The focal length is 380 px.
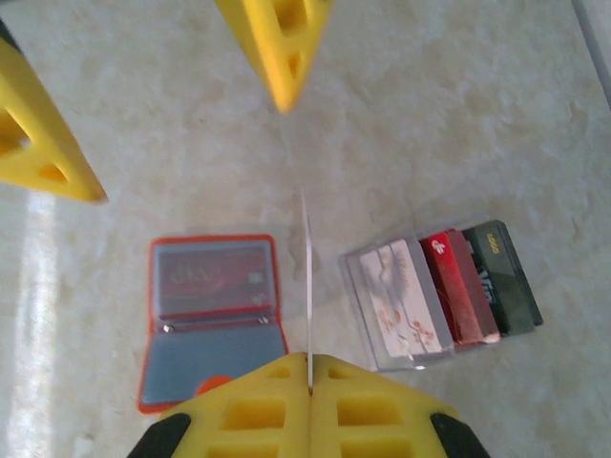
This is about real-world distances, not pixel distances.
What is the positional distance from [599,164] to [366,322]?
36.0 cm

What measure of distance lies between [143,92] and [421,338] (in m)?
0.32

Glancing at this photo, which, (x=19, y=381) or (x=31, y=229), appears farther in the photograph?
(x=31, y=229)

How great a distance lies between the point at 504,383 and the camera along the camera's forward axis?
34.3cm

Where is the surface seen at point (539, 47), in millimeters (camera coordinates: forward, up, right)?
(479, 240, 302)

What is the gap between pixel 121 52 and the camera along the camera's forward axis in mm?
347

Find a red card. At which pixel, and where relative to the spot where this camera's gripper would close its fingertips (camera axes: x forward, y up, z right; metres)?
(212, 277), offset (0.209, 0.000, -0.076)

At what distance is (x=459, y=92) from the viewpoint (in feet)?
1.40

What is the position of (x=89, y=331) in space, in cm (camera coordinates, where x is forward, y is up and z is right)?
(28.0, -7.4, -16.3)

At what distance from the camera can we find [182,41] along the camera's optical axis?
14.37 inches

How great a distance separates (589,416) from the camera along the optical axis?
35.3 cm

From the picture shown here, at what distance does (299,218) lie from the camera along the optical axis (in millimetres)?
342

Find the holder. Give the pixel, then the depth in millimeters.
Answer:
[212, 316], 291 millimeters

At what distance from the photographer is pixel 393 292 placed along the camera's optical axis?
30.7 centimetres

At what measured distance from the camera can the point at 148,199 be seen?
0.32 metres

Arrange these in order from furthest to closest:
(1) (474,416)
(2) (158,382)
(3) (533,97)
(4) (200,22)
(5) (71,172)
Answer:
1. (3) (533,97)
2. (4) (200,22)
3. (1) (474,416)
4. (2) (158,382)
5. (5) (71,172)

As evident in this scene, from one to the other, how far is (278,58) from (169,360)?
0.726 feet

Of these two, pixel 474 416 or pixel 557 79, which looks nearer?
pixel 474 416

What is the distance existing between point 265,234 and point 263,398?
0.26 m
